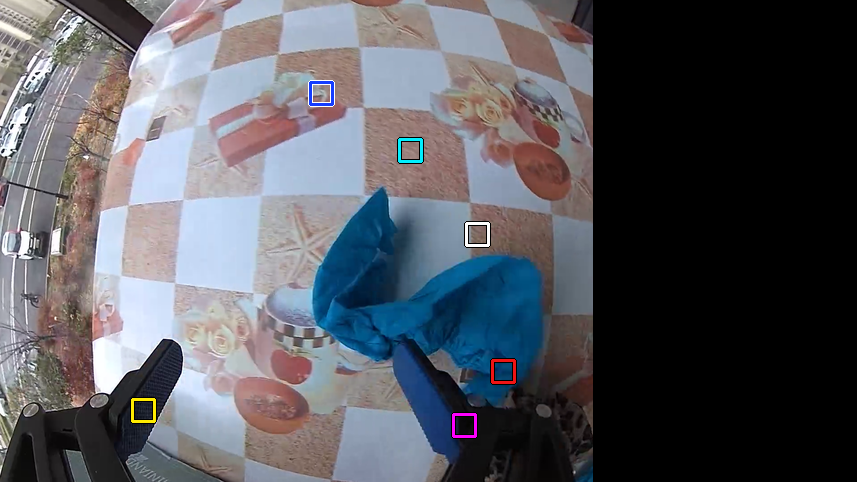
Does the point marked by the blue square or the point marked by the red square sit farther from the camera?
The point marked by the blue square.
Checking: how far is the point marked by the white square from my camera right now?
13.6 centimeters.
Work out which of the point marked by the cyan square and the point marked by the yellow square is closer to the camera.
The point marked by the yellow square.
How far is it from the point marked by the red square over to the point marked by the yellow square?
17.8 centimeters.
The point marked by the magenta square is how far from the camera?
5.5 centimeters.
